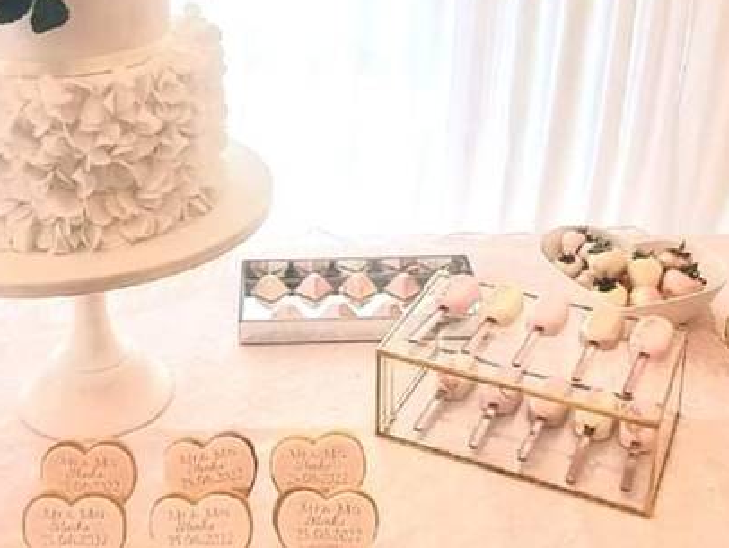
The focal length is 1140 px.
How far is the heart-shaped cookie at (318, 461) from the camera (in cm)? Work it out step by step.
Opposite edges: (269, 461), (367, 461)
Real size ≈ 9.1 cm
Apparent size = 367 − 269 = 98 px
Distance = focal length × real size ÷ apparent size = 1140 × 9.1 ÷ 98 = 105.9 cm
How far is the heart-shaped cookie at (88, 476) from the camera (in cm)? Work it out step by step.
Opposite edges: (38, 467), (139, 473)
Real size ≈ 9.3 cm
Apparent size = √((139 − 38)² + (473 − 467)²) = 101 px
Distance = focal length × real size ÷ apparent size = 1140 × 9.3 ÷ 101 = 105.0 cm
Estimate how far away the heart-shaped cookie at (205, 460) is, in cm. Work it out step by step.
Opposite edges: (164, 464), (258, 464)
Real size ≈ 8.6 cm
Apparent size = 258 − 164 = 94 px
Distance = focal length × real size ÷ apparent size = 1140 × 8.6 ÷ 94 = 104.3 cm
